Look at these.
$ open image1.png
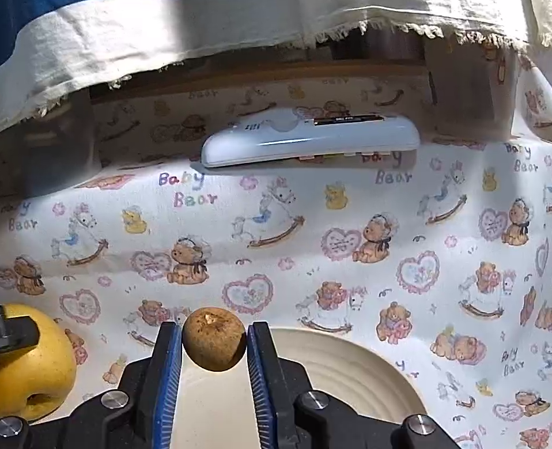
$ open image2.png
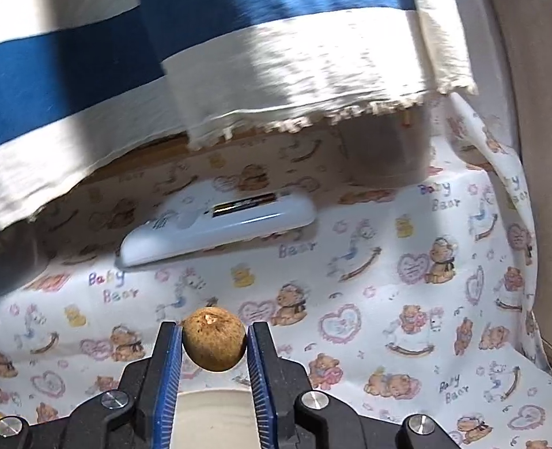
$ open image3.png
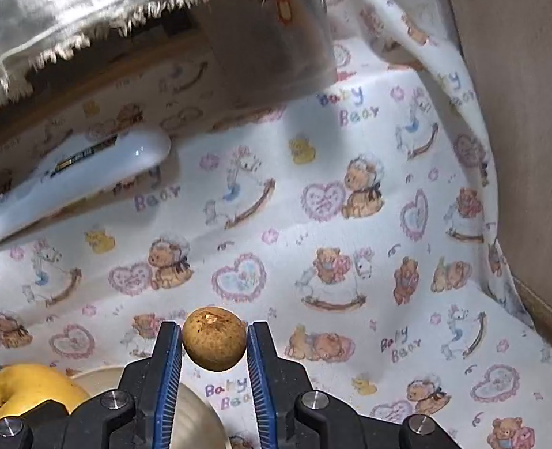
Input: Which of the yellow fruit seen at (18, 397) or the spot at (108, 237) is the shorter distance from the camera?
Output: the yellow fruit seen at (18, 397)
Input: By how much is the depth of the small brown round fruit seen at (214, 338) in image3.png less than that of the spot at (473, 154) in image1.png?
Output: 120 mm
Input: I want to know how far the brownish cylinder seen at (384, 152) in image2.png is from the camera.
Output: 274 mm
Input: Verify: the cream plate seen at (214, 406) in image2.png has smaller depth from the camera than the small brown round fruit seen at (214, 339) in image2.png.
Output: nope
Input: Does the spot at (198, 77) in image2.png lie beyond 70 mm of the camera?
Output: yep
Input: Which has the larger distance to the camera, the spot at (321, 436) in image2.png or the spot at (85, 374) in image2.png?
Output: the spot at (85, 374) in image2.png
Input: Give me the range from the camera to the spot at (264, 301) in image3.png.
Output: 235 mm
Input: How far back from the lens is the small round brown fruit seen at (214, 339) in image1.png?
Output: 113 mm
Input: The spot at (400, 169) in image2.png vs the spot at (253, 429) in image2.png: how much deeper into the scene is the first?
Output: 39 mm
